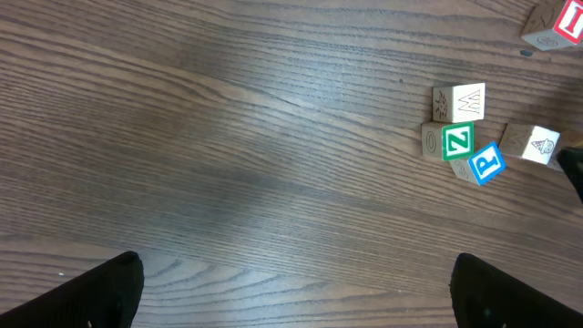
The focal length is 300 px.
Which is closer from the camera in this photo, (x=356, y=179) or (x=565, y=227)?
(x=356, y=179)

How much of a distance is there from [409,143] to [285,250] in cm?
15.4

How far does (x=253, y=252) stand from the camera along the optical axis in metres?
0.275

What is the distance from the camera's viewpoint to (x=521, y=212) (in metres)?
0.314

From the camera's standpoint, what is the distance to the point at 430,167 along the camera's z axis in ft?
0.937

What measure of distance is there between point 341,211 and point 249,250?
0.093 metres

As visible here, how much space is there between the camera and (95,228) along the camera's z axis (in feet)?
0.812

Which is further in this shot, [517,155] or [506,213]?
[506,213]

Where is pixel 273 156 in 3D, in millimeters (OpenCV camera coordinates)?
(-17, -7, 259)

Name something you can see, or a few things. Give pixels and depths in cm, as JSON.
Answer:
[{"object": "whitish block", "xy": [461, 102], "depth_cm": 24.4}]

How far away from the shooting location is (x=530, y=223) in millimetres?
319

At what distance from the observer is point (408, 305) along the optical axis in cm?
31.7

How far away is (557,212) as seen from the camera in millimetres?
322

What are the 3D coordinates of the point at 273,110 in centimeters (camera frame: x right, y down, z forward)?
(-1.6, -4.6, 25.0)

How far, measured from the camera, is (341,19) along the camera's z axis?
0.244 m

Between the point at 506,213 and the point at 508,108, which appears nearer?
the point at 508,108

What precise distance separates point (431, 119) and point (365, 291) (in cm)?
18.3

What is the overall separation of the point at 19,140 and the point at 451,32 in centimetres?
36.6
